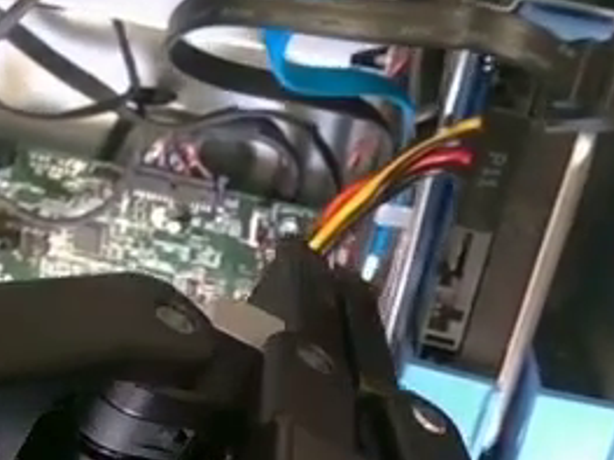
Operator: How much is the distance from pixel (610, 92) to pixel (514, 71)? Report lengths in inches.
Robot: 0.8 in
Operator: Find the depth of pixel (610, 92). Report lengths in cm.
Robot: 16.3 cm
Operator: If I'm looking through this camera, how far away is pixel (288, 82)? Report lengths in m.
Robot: 0.195 m
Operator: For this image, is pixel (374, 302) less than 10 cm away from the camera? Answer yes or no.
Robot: no
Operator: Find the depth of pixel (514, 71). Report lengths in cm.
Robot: 17.7 cm
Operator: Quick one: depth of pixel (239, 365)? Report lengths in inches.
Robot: 4.5 in
